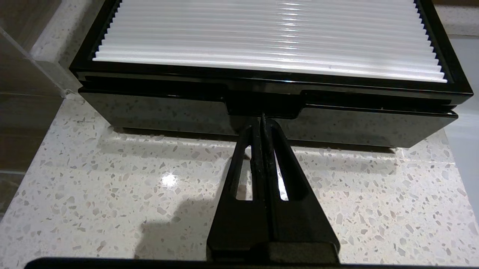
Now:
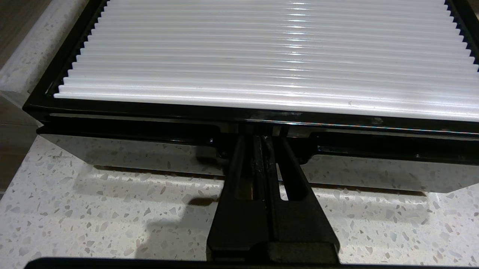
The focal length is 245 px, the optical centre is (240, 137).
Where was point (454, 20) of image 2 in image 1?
[415, 6]
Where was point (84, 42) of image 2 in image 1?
[113, 18]
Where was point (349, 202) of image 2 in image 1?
[331, 158]
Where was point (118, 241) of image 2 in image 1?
[138, 188]
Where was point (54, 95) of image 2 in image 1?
[92, 59]
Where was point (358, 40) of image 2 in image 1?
[338, 20]
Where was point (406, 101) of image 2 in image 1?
[373, 66]
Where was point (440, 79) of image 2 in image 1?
[400, 51]
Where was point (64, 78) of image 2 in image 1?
[99, 46]
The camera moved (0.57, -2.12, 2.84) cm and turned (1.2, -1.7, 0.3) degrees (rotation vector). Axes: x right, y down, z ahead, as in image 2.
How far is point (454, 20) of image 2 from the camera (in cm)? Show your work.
Match in image 1: (415, 6)
Lens distortion: small
Without the rotation = (415, 6) rotated by (-1.2, 1.7, -0.3) degrees = (423, 9)
Parallax in x = 423 - 454 = -31 px
Pixels from centre = 423 - 240 = 183 px
Depth = (focal length * move right - pixels from centre * move ahead) / parallax = (245 * 0.57 - 183 * 2.84) / (-31) = (139.65 - 519.72) / (-31) = -380.07 / (-31) = 12.3 cm
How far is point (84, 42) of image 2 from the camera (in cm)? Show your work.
Match in image 1: (113, 18)
Lens distortion: small
Without the rotation = (113, 18) rotated by (-1.2, 1.7, -0.3) degrees = (123, 27)
Parallax in x = 123 - 84 = 39 px
Pixels from centre = 123 - 240 = -117 px
Depth = (focal length * move right - pixels from centre * move ahead) / parallax = (245 * 0.57 - (-117) * 2.84) / 39 = (139.65 - (-332.28)) / 39 = 471.93 / 39 = 12.1 cm
